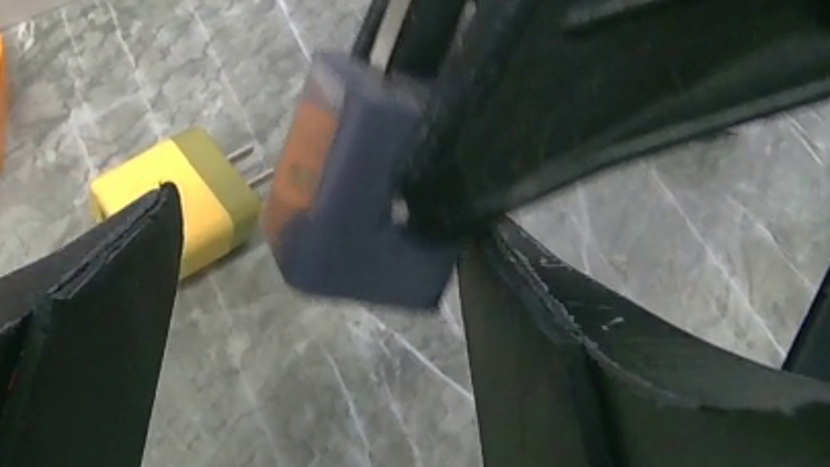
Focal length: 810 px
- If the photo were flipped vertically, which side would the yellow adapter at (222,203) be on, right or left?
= left
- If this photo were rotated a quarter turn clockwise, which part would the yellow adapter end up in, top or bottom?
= top
